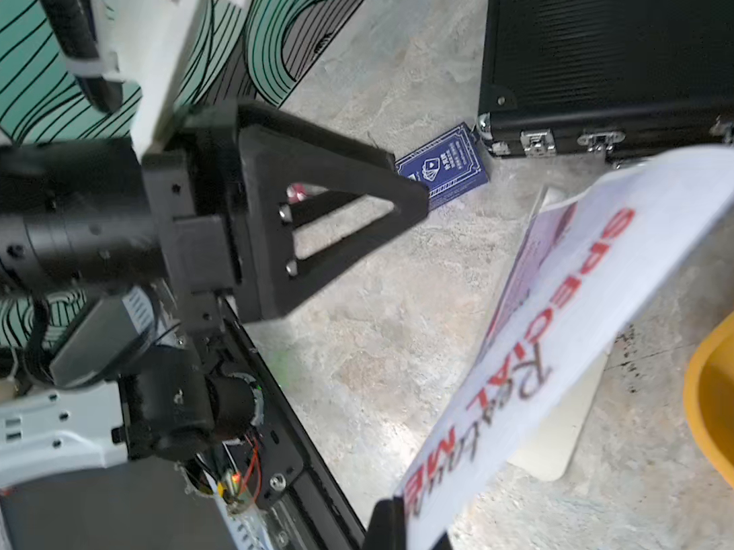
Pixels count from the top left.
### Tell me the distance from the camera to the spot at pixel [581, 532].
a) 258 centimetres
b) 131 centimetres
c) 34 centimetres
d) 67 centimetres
c

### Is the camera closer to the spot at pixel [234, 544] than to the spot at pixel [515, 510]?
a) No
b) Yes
a

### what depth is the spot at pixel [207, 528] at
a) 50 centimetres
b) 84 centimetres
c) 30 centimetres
a

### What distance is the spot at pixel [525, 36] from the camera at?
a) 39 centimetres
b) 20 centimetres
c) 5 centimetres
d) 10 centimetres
a

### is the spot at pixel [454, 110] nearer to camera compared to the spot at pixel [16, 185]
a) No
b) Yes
a

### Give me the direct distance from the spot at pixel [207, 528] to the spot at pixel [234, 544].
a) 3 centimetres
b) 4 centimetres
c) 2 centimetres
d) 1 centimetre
b

